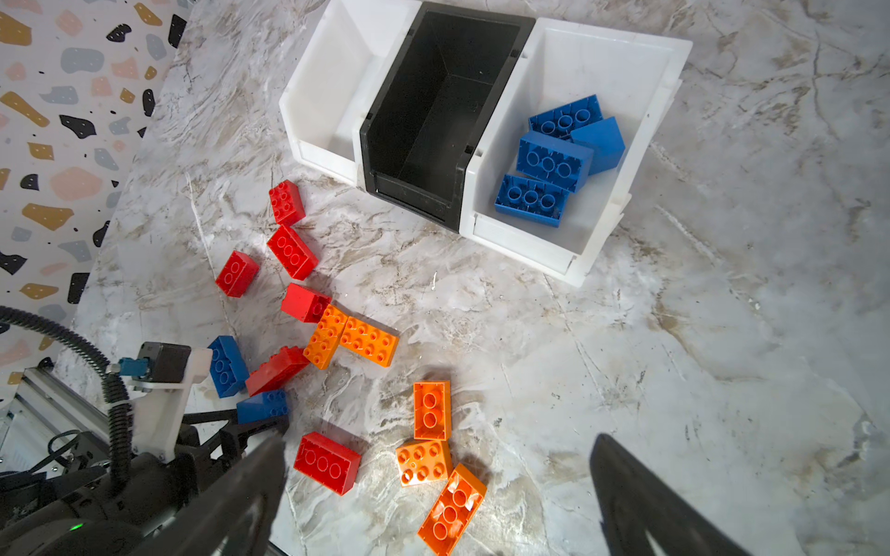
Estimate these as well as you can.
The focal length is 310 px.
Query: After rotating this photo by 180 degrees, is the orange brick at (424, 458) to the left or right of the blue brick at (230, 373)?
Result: Left
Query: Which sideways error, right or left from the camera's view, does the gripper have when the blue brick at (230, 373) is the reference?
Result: Right
